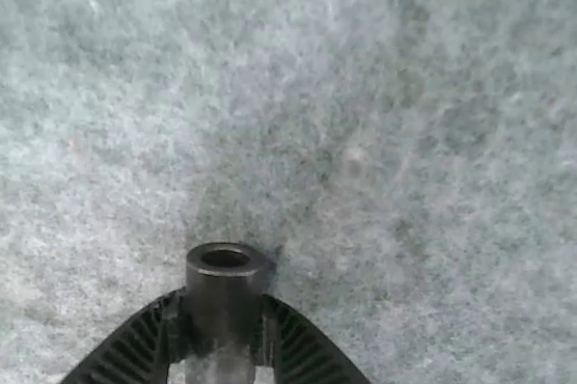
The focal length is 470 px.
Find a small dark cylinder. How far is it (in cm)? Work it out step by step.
Position in the image: (227, 272)
Edge pixels: (189, 318), (256, 322)
Span in the image = √((256 - 189)² + (322 - 318)²) = 67 px
Actual span ≈ 1.6 cm
Distance from the camera = focal length · actual span / span in the image = 470 · 1.6 / 67 = 11.2 cm
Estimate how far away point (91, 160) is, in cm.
11.3
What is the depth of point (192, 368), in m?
0.114
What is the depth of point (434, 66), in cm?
10.3
